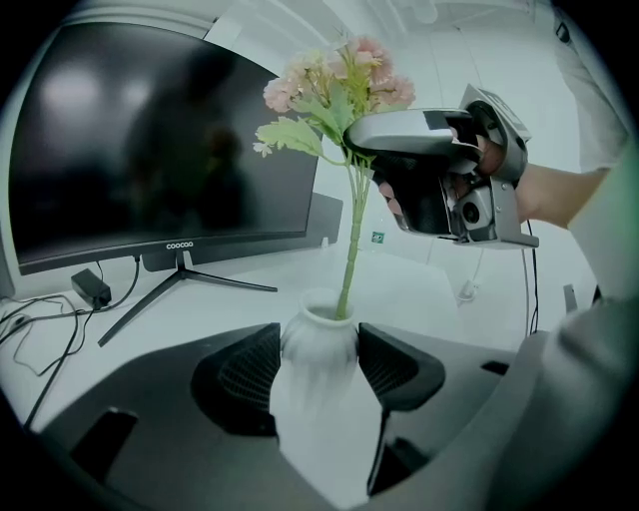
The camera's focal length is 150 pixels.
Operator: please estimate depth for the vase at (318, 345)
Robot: 7.7 centimetres.
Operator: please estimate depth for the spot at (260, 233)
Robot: 32.0 centimetres.
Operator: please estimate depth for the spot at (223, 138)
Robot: 18.7 centimetres.
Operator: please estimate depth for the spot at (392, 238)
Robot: 80.1 centimetres.
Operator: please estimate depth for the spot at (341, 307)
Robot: 9.2 centimetres.
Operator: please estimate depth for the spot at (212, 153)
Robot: 18.5 centimetres.
